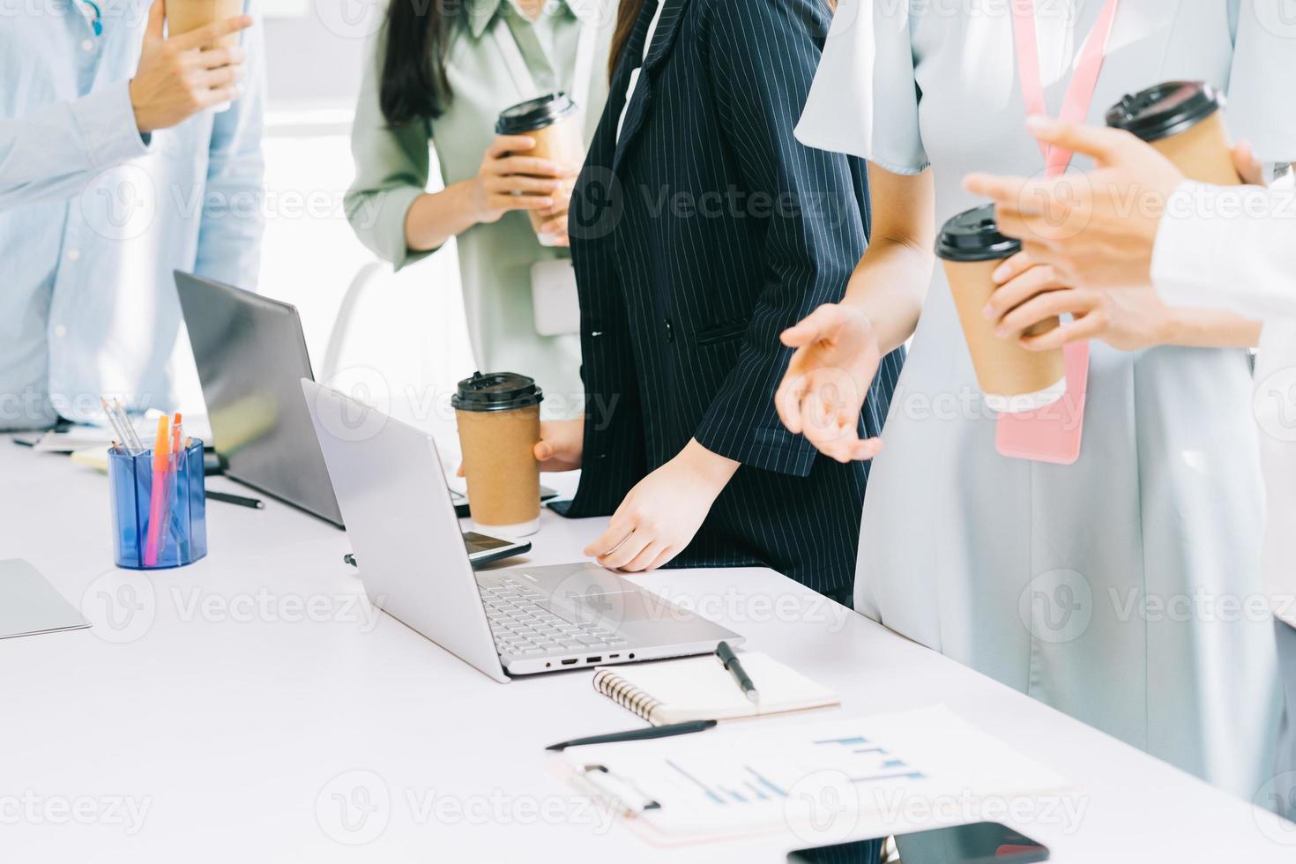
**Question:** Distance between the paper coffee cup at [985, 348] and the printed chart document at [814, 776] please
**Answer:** Best guess: 0.34 metres.

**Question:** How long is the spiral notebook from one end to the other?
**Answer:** It's 0.18 metres long.

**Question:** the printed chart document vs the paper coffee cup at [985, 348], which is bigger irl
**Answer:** my pick is the printed chart document

